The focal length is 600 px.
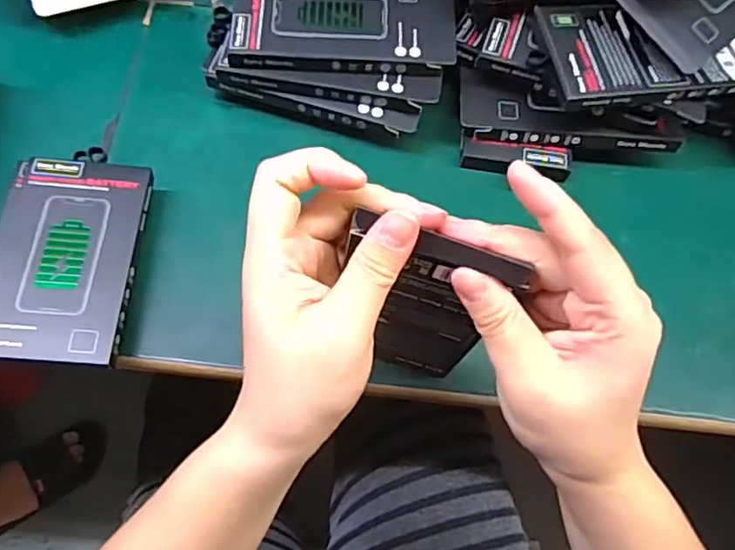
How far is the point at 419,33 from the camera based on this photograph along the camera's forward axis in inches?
15.97

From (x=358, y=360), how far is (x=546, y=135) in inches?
10.13

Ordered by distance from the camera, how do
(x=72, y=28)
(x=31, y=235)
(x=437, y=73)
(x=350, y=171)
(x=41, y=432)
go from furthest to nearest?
(x=41, y=432) → (x=72, y=28) → (x=437, y=73) → (x=31, y=235) → (x=350, y=171)

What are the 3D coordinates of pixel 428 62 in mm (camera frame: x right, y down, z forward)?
(40, -141, 400)

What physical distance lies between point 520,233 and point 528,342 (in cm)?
4.5

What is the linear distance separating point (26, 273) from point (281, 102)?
0.197 meters

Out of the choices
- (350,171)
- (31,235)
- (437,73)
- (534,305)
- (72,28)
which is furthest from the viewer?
(72,28)

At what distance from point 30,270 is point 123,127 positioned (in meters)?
0.130

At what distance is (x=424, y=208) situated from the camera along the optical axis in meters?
0.247

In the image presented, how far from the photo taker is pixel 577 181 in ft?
1.409

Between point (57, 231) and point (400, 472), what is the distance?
1.008 feet

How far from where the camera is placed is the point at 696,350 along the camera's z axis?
1.275 ft

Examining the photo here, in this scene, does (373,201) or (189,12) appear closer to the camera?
(373,201)

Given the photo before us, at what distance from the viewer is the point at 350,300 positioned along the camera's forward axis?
0.233 metres

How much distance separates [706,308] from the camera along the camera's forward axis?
396 mm

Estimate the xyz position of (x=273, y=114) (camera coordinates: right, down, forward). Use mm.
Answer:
(-69, -117, 436)

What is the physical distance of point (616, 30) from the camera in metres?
0.404

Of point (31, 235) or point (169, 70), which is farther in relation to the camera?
point (169, 70)

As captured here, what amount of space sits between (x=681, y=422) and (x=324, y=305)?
25.0 centimetres

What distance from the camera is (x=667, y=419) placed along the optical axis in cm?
36.2

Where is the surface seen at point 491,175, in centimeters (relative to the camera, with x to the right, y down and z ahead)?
(8.8, -7.1, 43.1)

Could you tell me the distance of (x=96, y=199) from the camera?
1.186 ft

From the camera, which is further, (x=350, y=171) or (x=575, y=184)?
(x=575, y=184)
